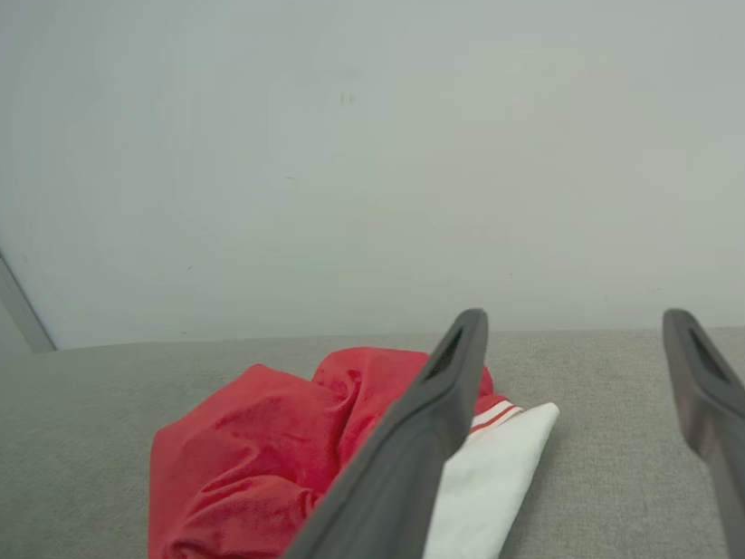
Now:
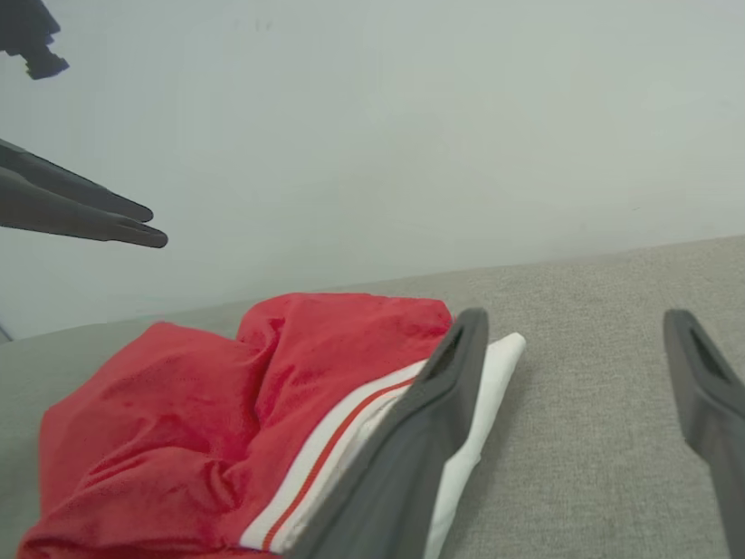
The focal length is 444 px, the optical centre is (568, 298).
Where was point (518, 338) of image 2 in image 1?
[552, 407]
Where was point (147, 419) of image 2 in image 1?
[251, 449]
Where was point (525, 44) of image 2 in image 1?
[572, 141]
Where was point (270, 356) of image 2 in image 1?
[352, 404]
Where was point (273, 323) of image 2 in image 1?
[351, 374]
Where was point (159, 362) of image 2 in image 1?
[265, 401]
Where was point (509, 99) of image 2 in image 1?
[552, 184]
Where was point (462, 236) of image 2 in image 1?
[494, 296]
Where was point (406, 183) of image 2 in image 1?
[451, 245]
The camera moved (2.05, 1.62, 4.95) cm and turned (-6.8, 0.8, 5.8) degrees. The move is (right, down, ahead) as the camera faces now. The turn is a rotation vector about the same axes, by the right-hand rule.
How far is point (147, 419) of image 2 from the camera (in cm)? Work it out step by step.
Match in image 1: (251, 449)
Lens distortion: too large to triangulate
Depth by eye ≈ 18.3 cm
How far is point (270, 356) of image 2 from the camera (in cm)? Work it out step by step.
Match in image 1: (352, 404)
Lens distortion: small
Corrected for the turn = (352, 404) rotated by (6.8, -0.8, -5.8) degrees = (359, 371)
Parallax in x = 359 − 270 = 89 px
Pixels from centre = 359 − 568 = -209 px
Depth = (focal length × move right − pixels from centre × move ahead) / parallax = (444 × 2.05 − (-209) × 4.95) / 89 = (910.2 − (-1034.55)) / 89 = 1944.75 / 89 = 21.9 cm
